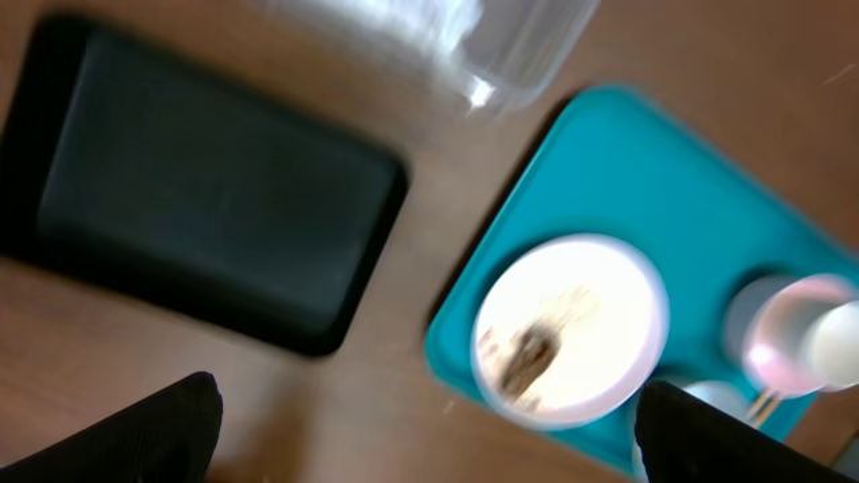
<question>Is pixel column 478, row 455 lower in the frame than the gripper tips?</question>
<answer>yes</answer>
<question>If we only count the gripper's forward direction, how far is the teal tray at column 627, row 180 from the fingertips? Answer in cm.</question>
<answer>31.2</answer>
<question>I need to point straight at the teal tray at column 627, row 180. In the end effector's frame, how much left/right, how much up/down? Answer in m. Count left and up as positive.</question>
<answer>(-0.180, -0.052)</answer>
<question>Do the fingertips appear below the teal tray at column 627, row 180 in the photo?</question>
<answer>yes</answer>
